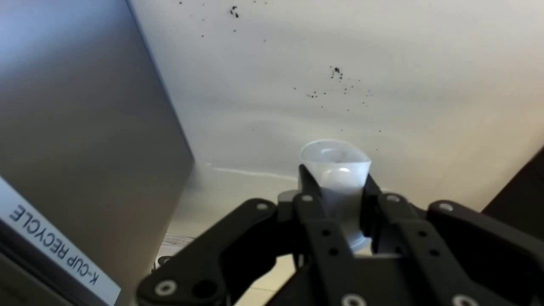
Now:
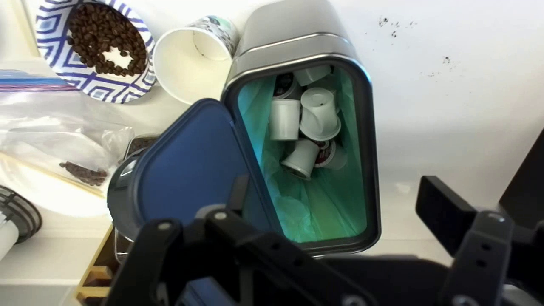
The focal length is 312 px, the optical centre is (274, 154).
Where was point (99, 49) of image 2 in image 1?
out of view
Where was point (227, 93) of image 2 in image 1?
out of view
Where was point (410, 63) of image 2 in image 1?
[272, 70]
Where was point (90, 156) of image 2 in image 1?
out of view
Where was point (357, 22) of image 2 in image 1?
out of view
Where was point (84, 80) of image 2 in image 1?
out of view
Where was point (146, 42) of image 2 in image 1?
out of view
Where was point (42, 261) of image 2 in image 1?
out of view
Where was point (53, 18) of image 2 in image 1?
out of view
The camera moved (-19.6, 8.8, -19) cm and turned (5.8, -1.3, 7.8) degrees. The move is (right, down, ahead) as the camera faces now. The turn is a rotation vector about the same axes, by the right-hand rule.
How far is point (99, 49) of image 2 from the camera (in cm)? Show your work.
Same point in image 1: out of view, so can't triangulate
Estimated depth ≈ 43.6 cm
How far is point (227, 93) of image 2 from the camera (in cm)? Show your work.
Same point in image 1: out of view, so can't triangulate
Estimated depth ≈ 24.5 cm
